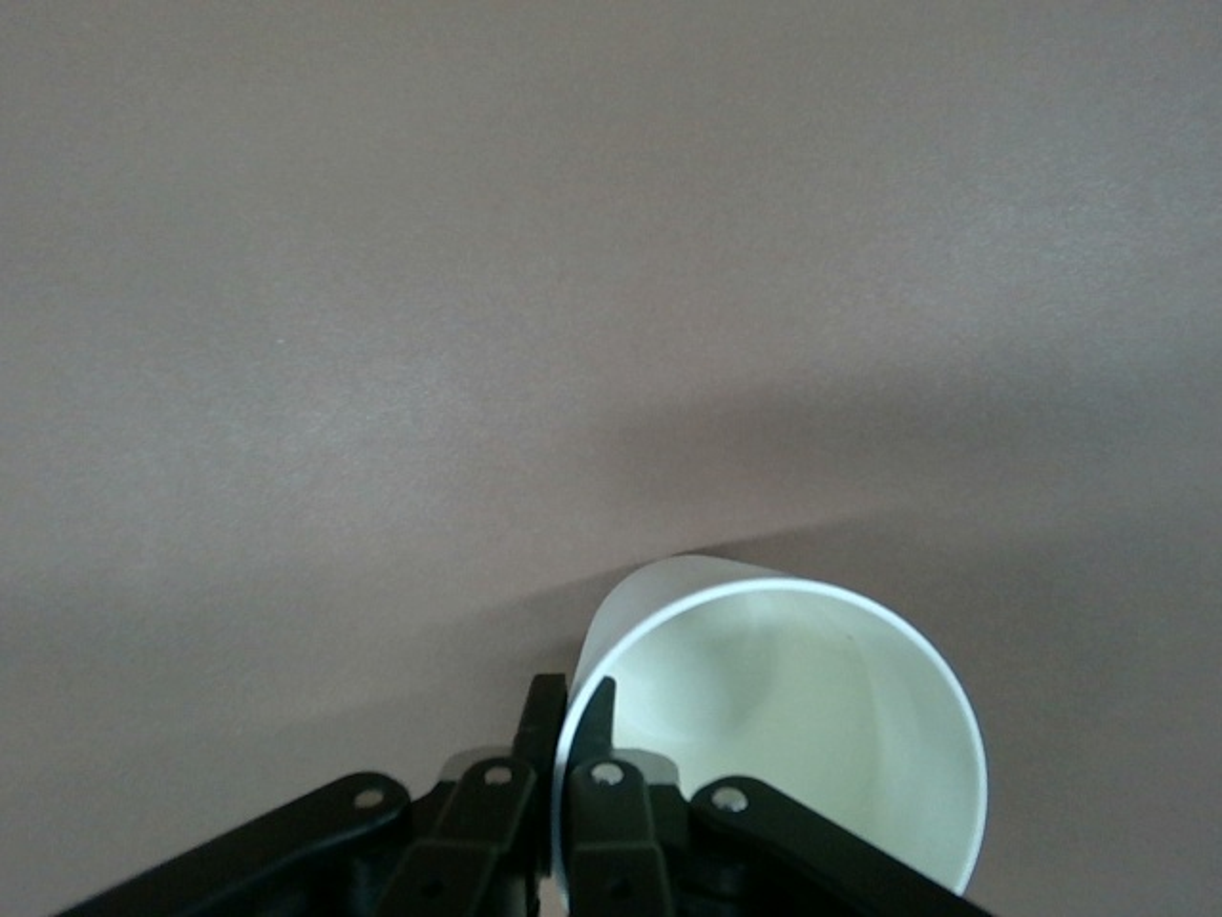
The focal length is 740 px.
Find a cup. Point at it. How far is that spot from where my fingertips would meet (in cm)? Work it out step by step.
Where the fingertips would meet: pixel (570, 746), depth ≈ 16.4 cm
Cup: pixel (783, 679), depth ≈ 20.5 cm
Forward = object depth - fingertip depth = 20.5 - 16.4 = 4.1 cm
Right of the fingertips ≈ 5.7 cm
Down from the fingertips ≈ -0.3 cm
Straight-line distance = sqrt(forward^2 + right^2 + down^2) = sqrt(4.1^2 + 5.7^2 + (-0.3)^2) = 7.0 cm
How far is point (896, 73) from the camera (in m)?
0.202
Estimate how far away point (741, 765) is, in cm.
20.3
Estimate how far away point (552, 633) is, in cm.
21.1
